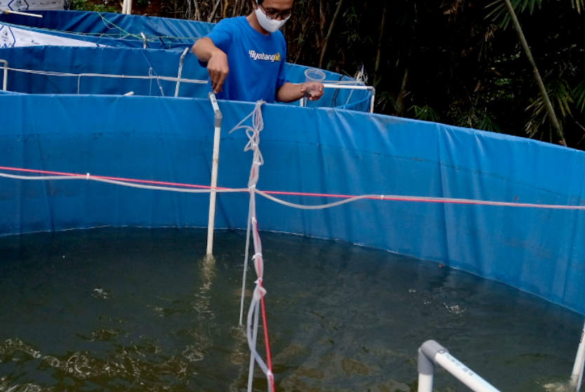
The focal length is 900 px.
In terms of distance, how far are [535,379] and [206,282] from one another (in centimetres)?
202

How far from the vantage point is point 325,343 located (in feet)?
16.3

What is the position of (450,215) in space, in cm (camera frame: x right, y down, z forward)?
(106, 13, 629)

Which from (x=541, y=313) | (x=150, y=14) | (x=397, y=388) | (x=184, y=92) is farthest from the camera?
(x=150, y=14)

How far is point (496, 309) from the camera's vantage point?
5682mm

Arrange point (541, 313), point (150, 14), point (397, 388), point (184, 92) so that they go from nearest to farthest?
point (397, 388) → point (541, 313) → point (184, 92) → point (150, 14)

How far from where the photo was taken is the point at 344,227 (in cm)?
664

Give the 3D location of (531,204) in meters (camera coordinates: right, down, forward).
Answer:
(1.42, 0.05, 5.61)

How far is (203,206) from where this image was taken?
662 cm

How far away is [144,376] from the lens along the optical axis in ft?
14.4

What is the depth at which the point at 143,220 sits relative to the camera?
21.7 feet

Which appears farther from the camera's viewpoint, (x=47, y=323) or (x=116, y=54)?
(x=116, y=54)

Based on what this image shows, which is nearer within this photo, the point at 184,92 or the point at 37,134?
the point at 37,134

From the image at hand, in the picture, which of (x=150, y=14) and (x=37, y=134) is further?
(x=150, y=14)

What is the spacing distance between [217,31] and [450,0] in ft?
10.3

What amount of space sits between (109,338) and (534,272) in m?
2.79

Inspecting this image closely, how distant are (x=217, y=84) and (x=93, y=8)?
14.3 m

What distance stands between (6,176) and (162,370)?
86.1 inches

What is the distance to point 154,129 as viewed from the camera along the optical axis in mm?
6485

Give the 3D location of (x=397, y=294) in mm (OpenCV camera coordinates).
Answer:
(644, 616, 5782)

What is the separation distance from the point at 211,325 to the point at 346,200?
4.28 feet

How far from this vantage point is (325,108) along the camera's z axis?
21.3ft

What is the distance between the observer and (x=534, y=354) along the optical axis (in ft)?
16.7
